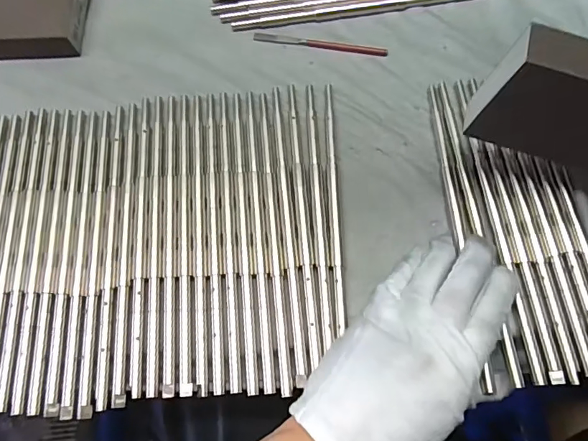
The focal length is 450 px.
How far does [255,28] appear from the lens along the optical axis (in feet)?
1.207

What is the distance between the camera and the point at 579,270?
0.284m

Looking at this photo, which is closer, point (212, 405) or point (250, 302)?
point (250, 302)

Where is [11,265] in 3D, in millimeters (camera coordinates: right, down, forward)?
(-188, 30, 298)

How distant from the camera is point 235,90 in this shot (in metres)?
0.344

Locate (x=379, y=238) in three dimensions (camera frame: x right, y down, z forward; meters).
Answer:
(0.057, 0.012, 0.302)

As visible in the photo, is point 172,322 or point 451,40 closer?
point 172,322

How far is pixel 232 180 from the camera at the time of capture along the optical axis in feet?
1.038

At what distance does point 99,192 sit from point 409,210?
0.713 ft

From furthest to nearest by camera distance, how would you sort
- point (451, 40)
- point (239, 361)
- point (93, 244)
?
point (451, 40) → point (93, 244) → point (239, 361)

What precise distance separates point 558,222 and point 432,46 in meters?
0.165

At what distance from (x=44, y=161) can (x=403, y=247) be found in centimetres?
26.3

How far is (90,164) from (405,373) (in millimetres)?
255

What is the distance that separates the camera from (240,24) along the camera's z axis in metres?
0.368

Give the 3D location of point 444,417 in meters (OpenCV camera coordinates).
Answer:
(0.076, 0.099, 0.227)

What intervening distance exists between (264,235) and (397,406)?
133mm

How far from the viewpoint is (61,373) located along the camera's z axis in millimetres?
271

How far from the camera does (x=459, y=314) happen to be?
0.834 feet

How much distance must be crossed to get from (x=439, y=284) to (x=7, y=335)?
0.271 metres

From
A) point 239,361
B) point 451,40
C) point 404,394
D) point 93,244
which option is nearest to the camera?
point 404,394

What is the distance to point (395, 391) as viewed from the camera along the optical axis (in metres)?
0.227

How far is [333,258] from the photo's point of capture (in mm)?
293
